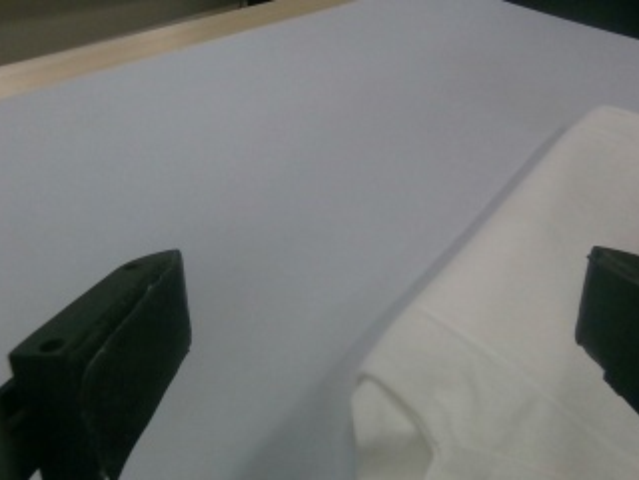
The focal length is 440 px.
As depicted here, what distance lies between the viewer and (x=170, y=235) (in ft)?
0.68

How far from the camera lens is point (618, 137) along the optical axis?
0.28 m

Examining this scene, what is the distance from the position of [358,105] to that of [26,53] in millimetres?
1349

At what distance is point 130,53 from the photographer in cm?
40.2

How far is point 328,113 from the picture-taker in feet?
0.97

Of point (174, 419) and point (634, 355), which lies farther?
point (174, 419)

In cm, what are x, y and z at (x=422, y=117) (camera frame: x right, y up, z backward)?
(7.3, 8.7, -30.3)

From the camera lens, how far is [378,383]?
0.503ft

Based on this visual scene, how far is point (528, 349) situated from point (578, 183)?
5.09 inches

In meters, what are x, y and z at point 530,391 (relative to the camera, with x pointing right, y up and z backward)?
(0.079, -0.057, -0.158)

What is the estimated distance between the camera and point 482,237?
20.5cm

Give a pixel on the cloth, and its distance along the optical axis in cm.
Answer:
(558,331), 17.8 cm

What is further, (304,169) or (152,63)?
(152,63)

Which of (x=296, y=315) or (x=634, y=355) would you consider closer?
(x=634, y=355)

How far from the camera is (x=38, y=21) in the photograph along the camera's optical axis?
1.24m

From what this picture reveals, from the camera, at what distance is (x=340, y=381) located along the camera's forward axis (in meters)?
0.16

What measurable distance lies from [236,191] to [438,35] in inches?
11.92

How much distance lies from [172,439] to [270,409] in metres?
0.03
